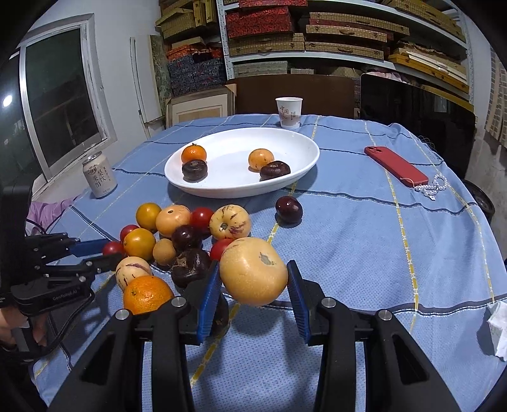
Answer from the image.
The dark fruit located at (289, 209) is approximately 0.029m in width.
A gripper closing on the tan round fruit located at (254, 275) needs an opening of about 0.035m.
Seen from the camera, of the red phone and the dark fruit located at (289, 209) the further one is the red phone.
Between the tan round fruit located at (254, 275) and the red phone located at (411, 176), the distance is 0.333m.
